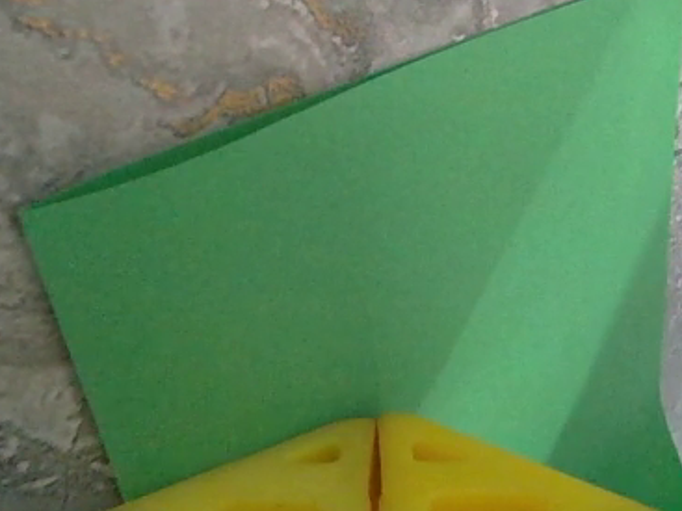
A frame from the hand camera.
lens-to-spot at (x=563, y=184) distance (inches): 4.0
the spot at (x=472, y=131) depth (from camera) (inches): 3.4
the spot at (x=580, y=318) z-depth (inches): 4.6
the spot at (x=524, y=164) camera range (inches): 3.7
